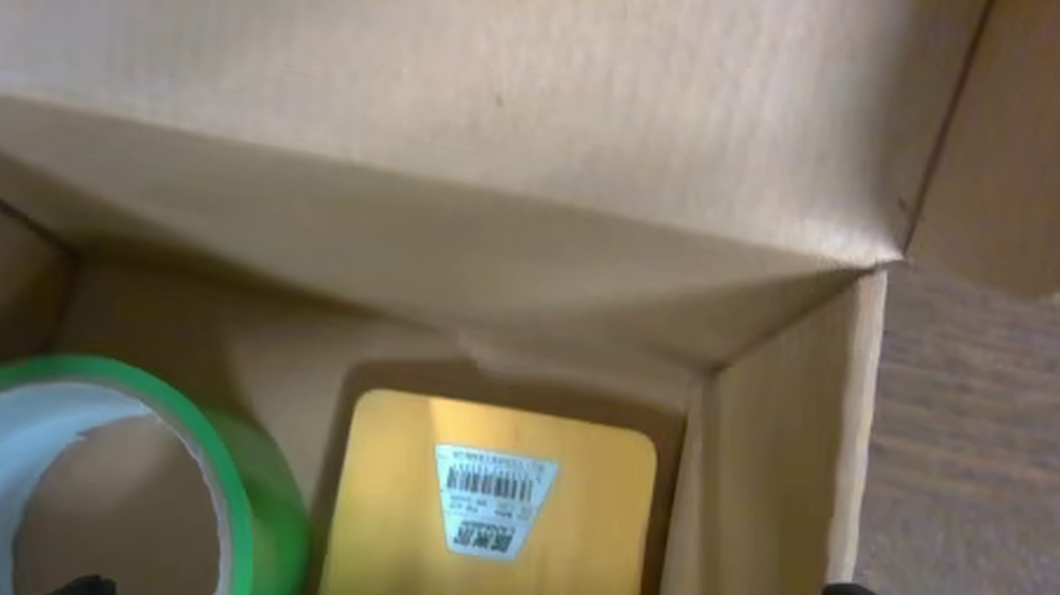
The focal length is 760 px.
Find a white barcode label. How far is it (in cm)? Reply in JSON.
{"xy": [494, 483], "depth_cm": 19.0}
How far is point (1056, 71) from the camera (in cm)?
8.6
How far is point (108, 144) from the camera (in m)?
0.134
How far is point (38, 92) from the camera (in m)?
0.122
